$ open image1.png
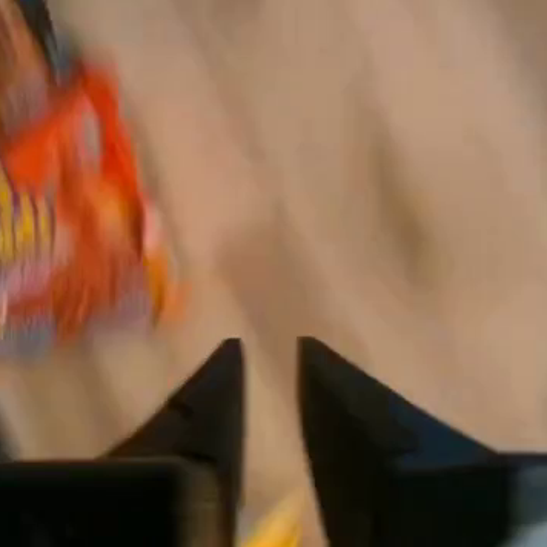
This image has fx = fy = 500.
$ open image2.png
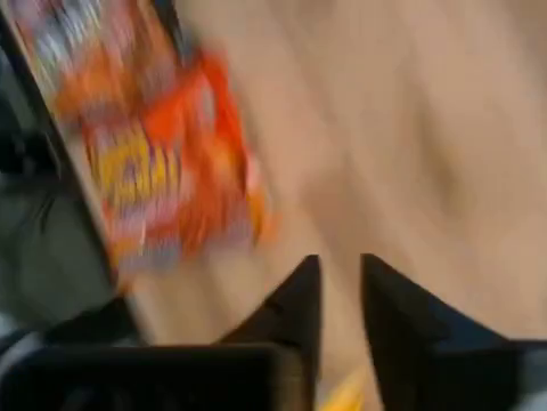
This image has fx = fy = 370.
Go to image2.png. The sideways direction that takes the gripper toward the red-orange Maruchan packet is left.
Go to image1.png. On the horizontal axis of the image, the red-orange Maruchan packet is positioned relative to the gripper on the left.
